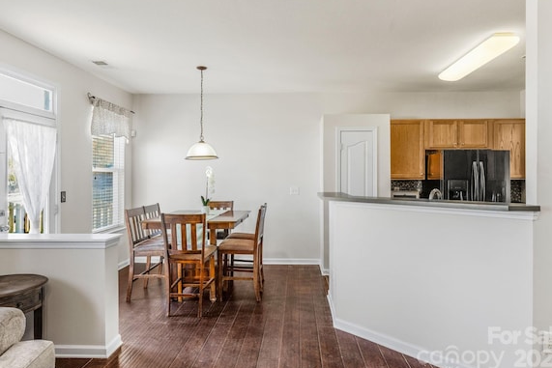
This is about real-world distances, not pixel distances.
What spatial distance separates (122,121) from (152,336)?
10.1ft

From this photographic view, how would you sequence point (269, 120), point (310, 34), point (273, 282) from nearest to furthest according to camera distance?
1. point (310, 34)
2. point (273, 282)
3. point (269, 120)

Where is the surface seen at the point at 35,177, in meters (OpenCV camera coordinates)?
(-2.16, -0.06, 3.27)

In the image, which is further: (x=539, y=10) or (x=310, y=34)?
(x=310, y=34)

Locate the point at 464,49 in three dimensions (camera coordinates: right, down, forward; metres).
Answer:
(1.83, -1.30, 3.48)

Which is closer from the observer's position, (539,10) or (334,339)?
(539,10)

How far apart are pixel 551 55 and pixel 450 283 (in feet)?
4.82

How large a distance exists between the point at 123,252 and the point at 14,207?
2.13m

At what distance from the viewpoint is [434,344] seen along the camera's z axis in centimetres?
247

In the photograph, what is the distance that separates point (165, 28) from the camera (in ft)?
9.81

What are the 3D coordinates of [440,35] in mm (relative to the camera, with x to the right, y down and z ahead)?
(1429, -1295, 3121)

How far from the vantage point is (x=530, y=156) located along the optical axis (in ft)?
6.76

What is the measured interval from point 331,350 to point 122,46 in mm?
3214

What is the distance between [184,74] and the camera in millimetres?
4386

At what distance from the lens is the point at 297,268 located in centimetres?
514

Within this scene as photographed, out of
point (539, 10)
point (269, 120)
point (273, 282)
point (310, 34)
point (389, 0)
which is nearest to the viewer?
point (539, 10)

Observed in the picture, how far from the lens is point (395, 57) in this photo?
3702 millimetres

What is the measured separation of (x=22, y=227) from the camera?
128 inches

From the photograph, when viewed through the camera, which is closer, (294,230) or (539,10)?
(539,10)

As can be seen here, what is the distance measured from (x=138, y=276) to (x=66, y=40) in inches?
93.0

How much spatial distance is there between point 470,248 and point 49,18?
3.44 meters

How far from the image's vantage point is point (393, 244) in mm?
2671

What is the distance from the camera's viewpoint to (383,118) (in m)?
4.79
